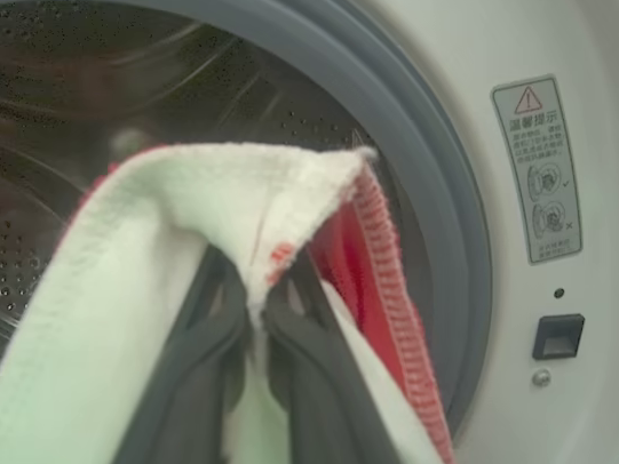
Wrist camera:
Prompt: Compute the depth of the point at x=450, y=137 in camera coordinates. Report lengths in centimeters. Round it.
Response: 22 cm

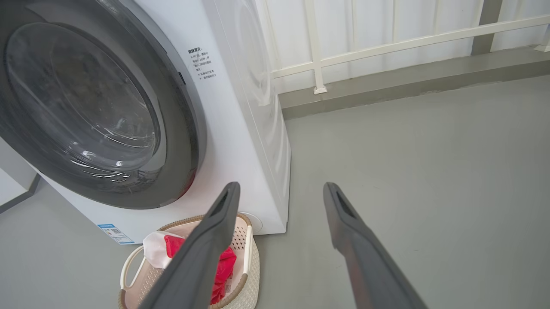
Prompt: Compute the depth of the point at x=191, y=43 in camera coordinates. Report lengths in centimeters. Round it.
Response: 33 cm

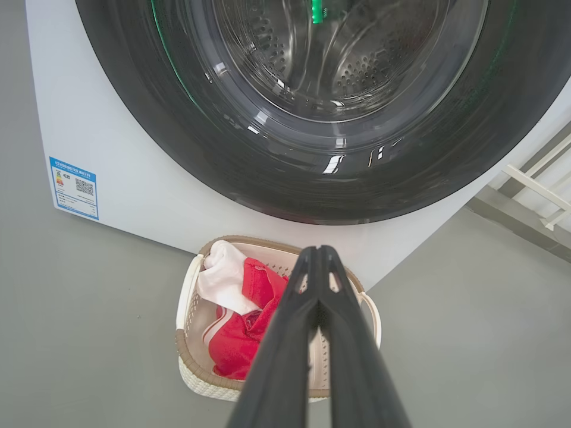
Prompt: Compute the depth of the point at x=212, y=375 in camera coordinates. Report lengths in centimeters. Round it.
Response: 34 cm

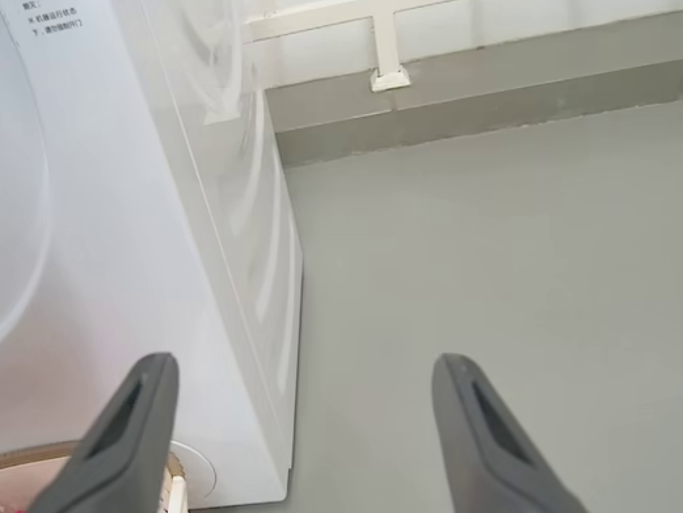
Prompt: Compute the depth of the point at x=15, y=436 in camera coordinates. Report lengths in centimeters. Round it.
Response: 55 cm

